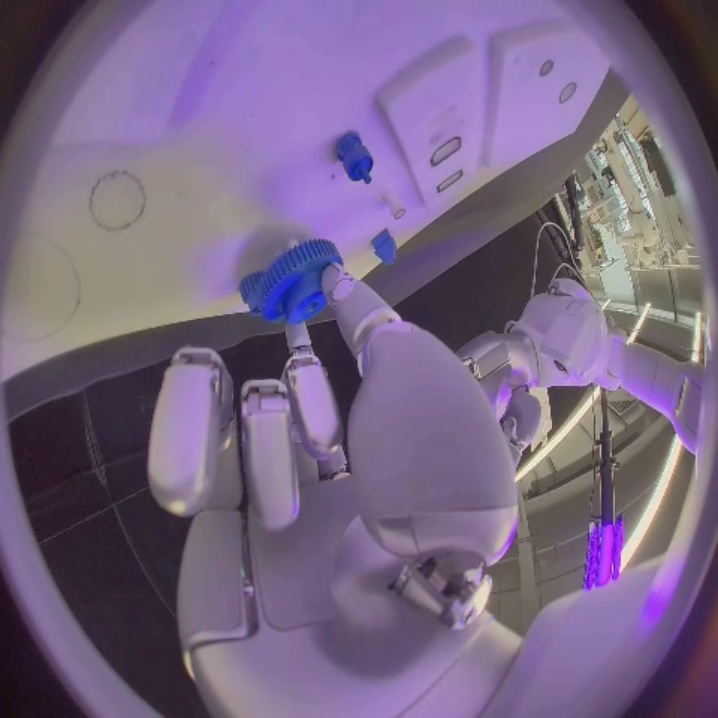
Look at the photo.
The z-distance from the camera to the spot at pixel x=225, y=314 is 15.8 centimetres.
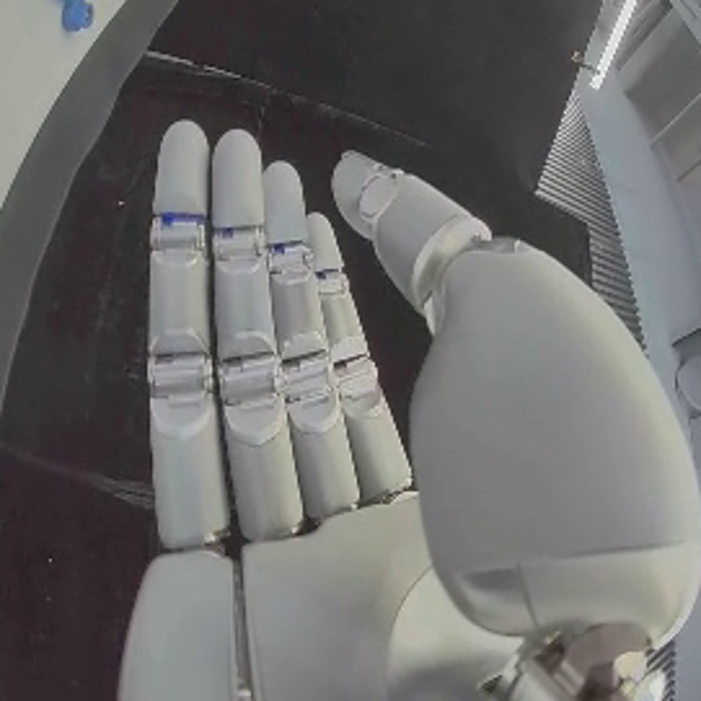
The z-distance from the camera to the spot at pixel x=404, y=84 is 85.1 centimetres.
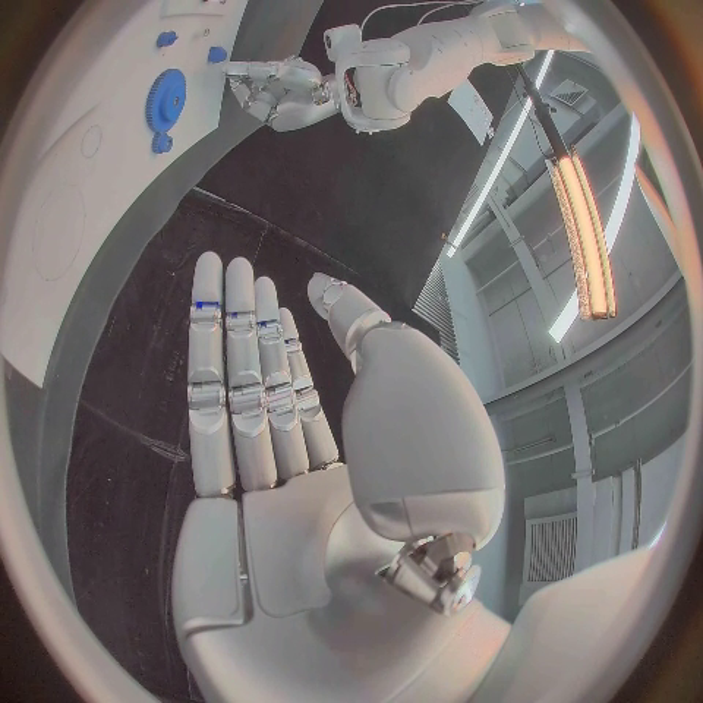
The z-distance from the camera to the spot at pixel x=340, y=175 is 75.3 centimetres.
